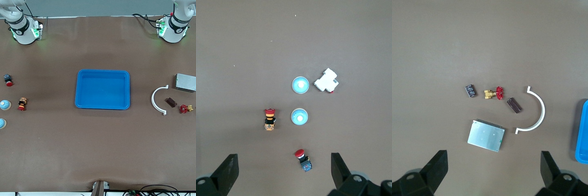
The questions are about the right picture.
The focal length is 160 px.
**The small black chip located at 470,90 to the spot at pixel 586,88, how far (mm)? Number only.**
460

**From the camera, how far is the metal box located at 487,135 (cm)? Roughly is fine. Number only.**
63

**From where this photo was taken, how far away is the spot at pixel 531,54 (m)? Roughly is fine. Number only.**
0.61

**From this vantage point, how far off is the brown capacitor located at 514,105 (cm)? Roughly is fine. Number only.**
62

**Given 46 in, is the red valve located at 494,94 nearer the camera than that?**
yes

